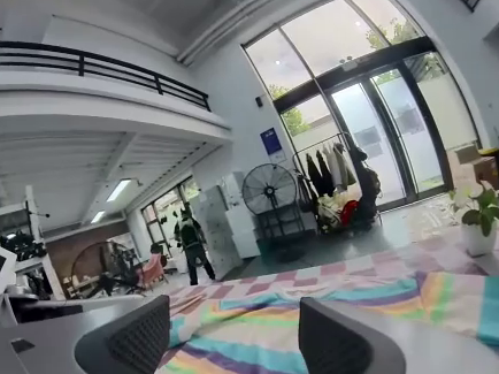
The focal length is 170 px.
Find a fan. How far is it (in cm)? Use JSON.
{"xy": [268, 187], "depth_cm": 242.0}
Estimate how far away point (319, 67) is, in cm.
246.5
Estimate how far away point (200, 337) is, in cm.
32.8
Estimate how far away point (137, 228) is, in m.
5.289
